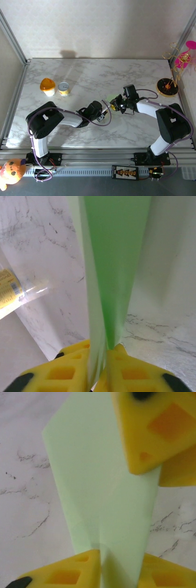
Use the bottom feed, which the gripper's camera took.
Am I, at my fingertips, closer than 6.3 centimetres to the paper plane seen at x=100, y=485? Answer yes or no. Yes.
